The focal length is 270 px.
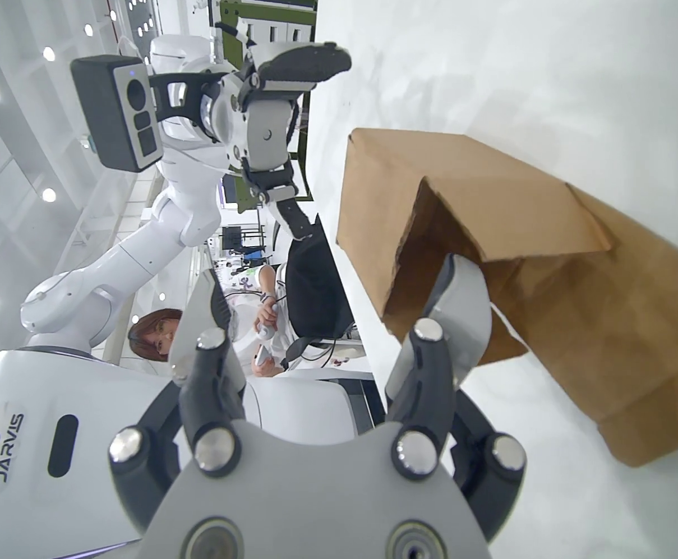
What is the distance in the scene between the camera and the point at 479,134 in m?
0.164

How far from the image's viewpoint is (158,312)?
1.011 meters

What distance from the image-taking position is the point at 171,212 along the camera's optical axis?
0.477 metres

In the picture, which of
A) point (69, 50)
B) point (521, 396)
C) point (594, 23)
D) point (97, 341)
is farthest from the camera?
point (69, 50)

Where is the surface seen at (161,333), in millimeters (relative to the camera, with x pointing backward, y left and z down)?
(-965, 665, 200)

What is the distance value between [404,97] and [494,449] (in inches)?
10.54

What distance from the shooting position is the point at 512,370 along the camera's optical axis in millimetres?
168

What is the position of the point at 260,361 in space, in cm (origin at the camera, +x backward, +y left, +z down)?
(-97.2, 28.8, 29.3)

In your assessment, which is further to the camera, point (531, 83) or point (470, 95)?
point (470, 95)

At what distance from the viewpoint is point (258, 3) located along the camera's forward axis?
0.524 meters

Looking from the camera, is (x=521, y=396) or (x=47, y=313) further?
(x=47, y=313)

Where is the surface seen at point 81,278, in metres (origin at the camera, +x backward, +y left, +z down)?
(-0.428, 0.450, -0.001)

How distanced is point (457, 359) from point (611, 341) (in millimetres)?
84

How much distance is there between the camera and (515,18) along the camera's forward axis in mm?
125

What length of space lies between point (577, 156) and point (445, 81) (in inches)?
4.57

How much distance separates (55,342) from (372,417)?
2.003 feet

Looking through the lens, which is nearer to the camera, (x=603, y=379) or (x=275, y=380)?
(x=603, y=379)

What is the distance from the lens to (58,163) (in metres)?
3.770

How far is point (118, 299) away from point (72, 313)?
0.252 ft

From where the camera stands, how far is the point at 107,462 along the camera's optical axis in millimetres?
311

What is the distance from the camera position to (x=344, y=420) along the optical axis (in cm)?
54.7

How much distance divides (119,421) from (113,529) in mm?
128

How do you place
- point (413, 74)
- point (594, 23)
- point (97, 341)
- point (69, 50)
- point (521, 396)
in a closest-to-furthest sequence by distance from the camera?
point (594, 23) → point (521, 396) → point (413, 74) → point (97, 341) → point (69, 50)
